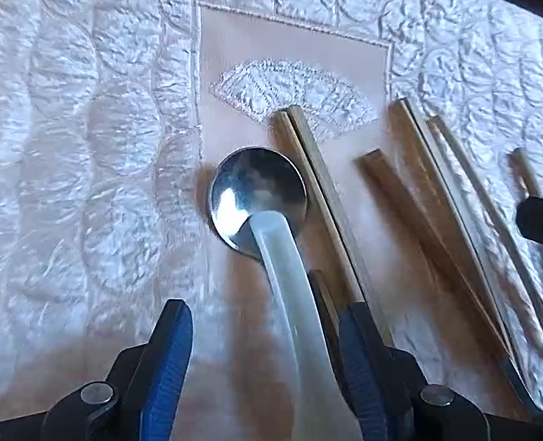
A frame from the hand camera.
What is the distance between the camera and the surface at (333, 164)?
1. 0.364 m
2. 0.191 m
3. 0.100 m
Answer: 2
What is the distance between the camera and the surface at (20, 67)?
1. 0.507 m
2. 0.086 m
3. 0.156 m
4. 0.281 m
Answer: 3
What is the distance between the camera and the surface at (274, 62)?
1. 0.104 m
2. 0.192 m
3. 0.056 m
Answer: 2
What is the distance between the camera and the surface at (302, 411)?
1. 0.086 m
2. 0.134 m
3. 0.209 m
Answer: 2
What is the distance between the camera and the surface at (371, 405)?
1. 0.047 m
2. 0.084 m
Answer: 2
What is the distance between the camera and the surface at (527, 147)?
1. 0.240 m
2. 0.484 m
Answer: 1
